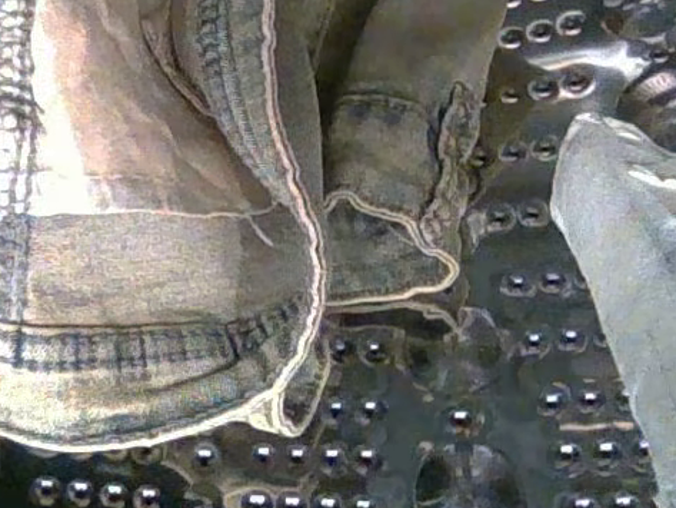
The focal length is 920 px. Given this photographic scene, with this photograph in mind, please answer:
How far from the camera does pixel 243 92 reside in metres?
0.209

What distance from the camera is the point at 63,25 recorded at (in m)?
0.196

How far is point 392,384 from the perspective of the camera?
1.025 feet

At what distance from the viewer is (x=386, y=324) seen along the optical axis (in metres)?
0.321

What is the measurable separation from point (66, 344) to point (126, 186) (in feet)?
0.127

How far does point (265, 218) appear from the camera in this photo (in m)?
0.227

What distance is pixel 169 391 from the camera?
0.212m

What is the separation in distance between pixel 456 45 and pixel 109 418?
0.184 meters

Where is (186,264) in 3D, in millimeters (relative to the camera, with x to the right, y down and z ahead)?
(-37, 2, 222)

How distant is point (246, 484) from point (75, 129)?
0.145 meters

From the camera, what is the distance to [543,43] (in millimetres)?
354

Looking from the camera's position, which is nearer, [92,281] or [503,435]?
[92,281]

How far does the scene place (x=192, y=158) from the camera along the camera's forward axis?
0.709ft

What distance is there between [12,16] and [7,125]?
2.4 centimetres

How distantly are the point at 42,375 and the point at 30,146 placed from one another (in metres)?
0.052

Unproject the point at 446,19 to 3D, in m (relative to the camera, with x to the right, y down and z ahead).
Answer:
(0.036, -0.081, 0.324)

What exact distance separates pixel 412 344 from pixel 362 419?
0.100 ft

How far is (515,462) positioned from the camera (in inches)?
11.85

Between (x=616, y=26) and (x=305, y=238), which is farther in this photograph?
(x=616, y=26)

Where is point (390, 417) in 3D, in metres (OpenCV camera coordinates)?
(0.015, 0.052, 0.308)

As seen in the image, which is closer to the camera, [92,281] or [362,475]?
[92,281]
